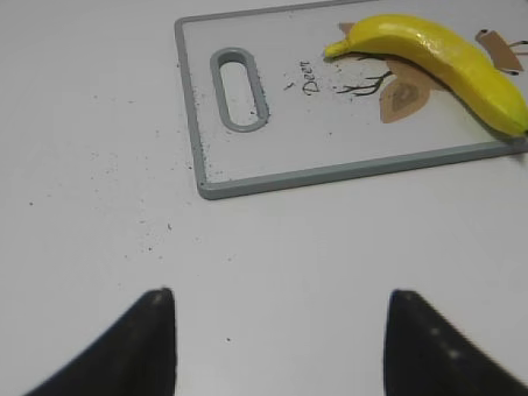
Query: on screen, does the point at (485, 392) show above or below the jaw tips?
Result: The point at (485, 392) appears below the jaw tips in the camera image.
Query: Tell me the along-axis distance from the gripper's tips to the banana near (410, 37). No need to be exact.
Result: Close to 40 cm.
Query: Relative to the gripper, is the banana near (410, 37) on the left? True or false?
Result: false
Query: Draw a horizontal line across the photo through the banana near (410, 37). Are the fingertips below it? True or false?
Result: True.
